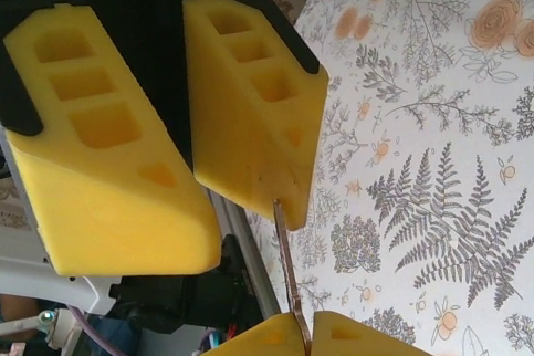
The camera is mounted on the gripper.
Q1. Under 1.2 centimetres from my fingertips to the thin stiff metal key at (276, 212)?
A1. no

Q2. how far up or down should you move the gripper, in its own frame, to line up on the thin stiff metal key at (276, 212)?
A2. up by 2.0 centimetres

